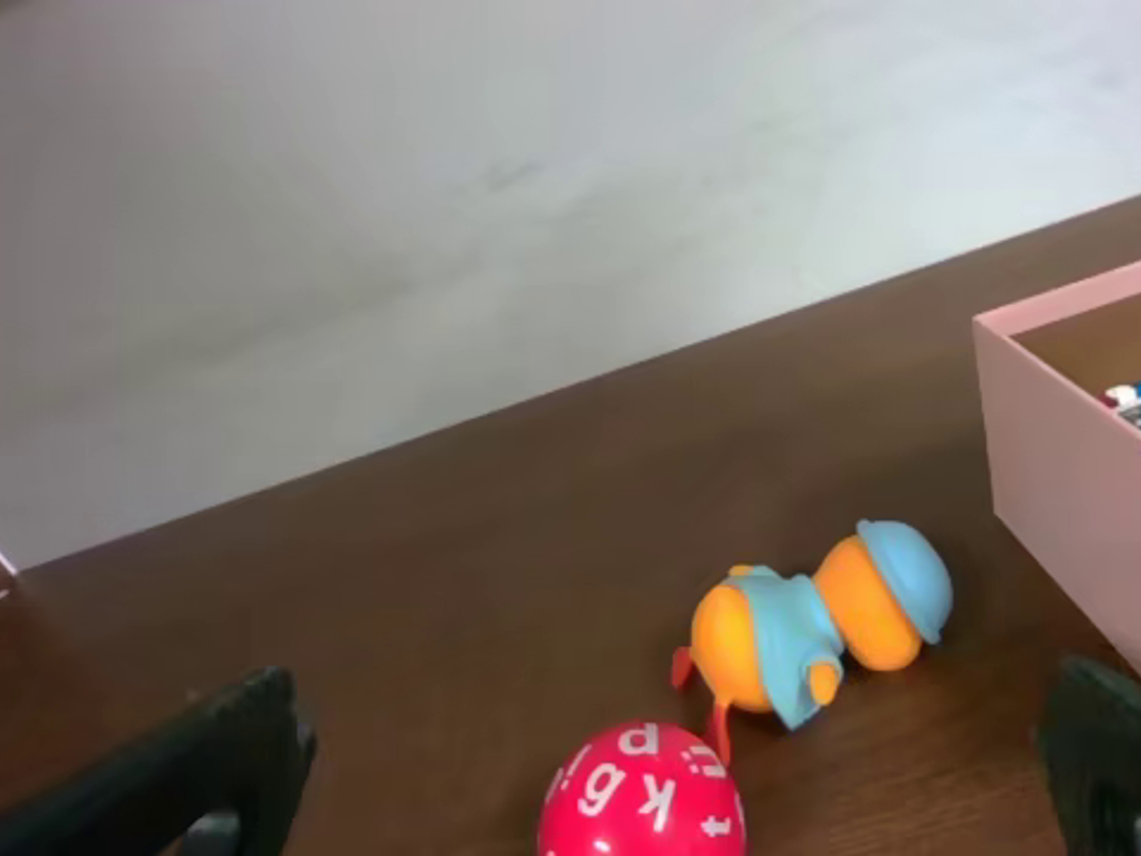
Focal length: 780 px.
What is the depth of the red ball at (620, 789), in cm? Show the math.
Physical size ≈ 5.4 cm
Edges: (550, 789), (735, 789)
Apparent size = 735 − 550 = 185 px
Distance = focal length × physical size / apparent size = 780 × 5.4 / 185 = 22.8 cm
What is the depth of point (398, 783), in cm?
32.3
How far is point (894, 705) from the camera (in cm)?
28.3
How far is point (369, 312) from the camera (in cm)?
58.7
